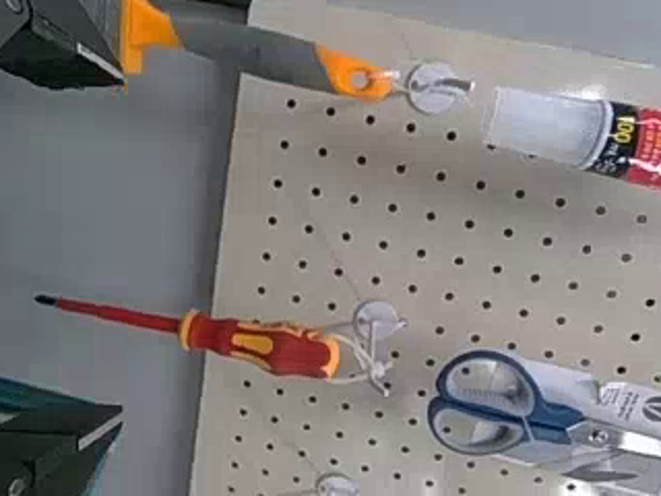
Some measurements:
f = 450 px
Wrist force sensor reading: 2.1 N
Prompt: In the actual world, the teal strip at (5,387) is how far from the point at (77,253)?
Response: About 19.0 centimeters, straight-line.

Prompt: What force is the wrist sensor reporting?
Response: The wrist sensor is reporting 2.1 N.

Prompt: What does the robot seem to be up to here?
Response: It seems to be reaching toward an item hanging on the board, perhaps to pick it up or hang it.

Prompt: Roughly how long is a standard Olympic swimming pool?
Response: An Olympic swimming pool is 50 metres long.

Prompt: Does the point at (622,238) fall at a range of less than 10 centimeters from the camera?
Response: no

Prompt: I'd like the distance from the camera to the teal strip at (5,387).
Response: Close to 23.4 centimeters.

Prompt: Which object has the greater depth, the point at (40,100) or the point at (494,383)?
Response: The farther one is the point at (40,100).

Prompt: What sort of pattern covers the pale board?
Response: It has a regular grid of small dark round holes.

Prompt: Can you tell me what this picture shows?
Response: It shows a pale board with tools and supplies on it, including a screwdriver and scissors, with dark gripper jaws at the left edge.

